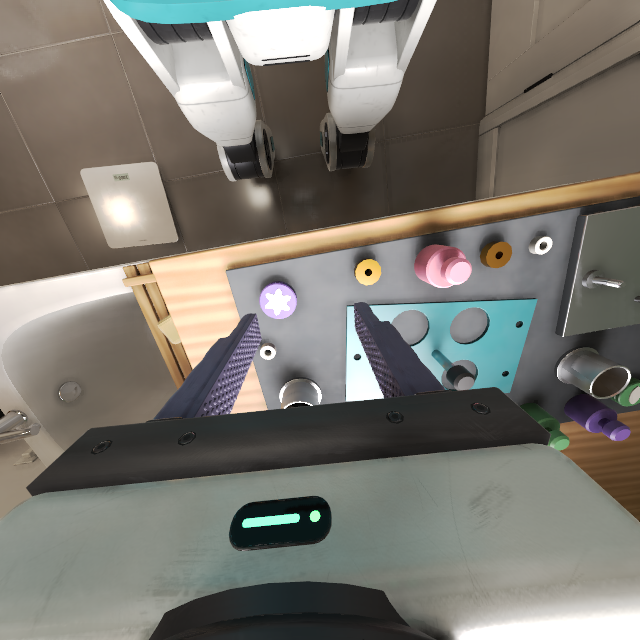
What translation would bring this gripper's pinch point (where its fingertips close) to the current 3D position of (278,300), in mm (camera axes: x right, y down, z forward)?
(-38, -24, 83)

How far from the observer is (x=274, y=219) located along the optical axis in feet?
3.533

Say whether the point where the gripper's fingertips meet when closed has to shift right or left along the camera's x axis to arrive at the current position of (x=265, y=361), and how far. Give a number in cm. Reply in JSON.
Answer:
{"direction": "left", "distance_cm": 6.3}

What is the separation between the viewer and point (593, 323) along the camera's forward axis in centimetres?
32.4

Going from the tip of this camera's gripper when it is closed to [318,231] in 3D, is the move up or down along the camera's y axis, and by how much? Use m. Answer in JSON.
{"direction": "up", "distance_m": 0.105}

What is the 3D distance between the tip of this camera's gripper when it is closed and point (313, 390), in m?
0.160

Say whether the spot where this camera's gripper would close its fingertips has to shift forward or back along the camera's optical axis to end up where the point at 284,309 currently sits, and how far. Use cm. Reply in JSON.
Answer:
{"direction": "forward", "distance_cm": 8.7}

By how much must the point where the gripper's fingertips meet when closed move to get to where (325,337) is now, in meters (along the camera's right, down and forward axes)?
(0.018, 0.022, 0.119)

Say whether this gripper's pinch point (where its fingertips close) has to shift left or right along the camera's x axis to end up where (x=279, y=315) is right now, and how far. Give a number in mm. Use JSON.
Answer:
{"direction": "left", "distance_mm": 38}

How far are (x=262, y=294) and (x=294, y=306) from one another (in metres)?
0.040

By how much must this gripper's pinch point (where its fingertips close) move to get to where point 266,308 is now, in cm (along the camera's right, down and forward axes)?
(-5.3, -1.5, 8.7)

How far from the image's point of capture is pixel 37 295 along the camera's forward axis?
60.6 cm

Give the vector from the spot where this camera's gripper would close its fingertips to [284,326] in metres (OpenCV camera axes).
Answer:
(-0.035, 0.007, 0.111)

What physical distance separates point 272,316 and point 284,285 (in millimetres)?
41

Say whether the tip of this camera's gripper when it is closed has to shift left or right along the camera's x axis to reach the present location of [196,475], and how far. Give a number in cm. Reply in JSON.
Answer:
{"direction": "left", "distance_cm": 1.9}

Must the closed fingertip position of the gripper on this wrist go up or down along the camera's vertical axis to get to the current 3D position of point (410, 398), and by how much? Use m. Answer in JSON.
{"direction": "down", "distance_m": 0.023}

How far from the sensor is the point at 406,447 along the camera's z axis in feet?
0.198

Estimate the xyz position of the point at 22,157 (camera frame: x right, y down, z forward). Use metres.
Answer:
(-1.146, -0.626, 0.957)

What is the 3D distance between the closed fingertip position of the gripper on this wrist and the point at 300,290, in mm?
103

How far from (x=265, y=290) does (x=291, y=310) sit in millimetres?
38
